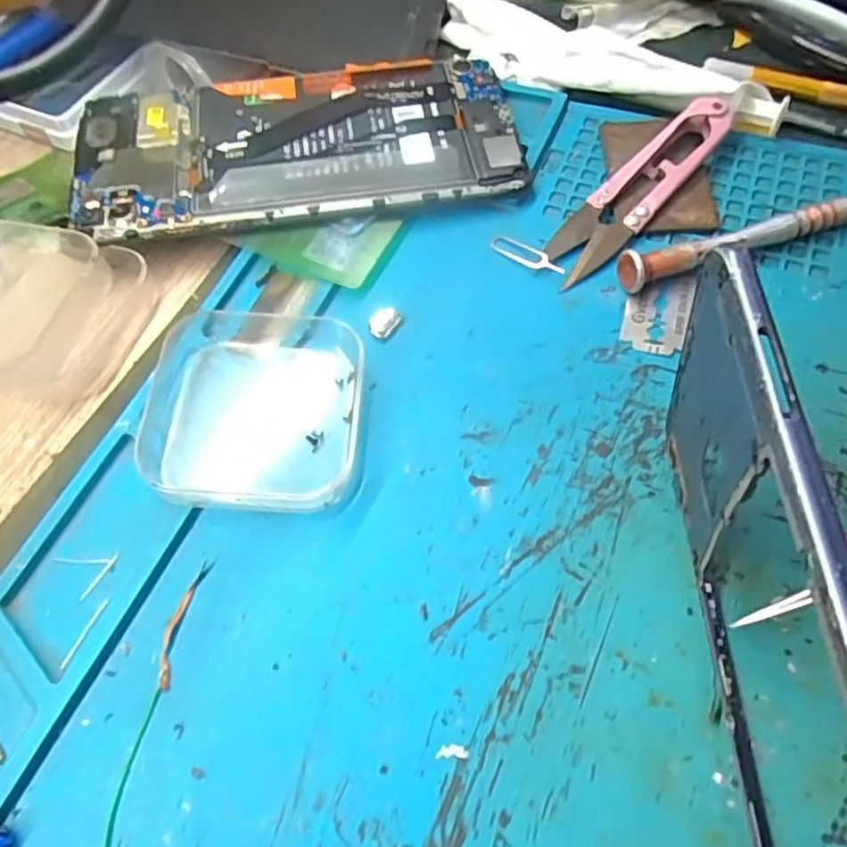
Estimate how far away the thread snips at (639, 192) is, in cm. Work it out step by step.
Edges: (729, 99), (563, 291)
Physical span across the line of sight ≈ 9.3 cm
Span in the image = sqrt((729 - 563)^2 + (291 - 99)^2) = 254 px
Focal length ≈ 650 px
Distance = focal length * physical span / span in the image = 650 * 9.3 / 254 = 23.8 cm
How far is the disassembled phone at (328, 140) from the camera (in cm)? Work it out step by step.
Edges: (71, 175), (516, 126)
Physical span across the line of sight ≈ 17.7 cm
Span in the image = sqrt((516 - 71)^2 + (175 - 126)^2) = 448 px
Distance = focal length * physical span / span in the image = 650 * 17.7 / 448 = 25.7 cm
